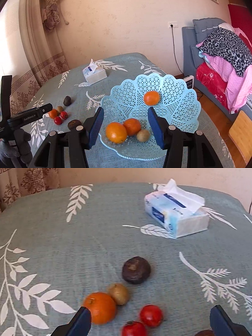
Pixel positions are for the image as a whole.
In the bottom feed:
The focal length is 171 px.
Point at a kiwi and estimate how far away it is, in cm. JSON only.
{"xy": [119, 293], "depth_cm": 20.5}
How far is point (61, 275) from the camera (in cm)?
23.7
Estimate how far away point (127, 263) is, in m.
0.245
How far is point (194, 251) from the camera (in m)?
0.304
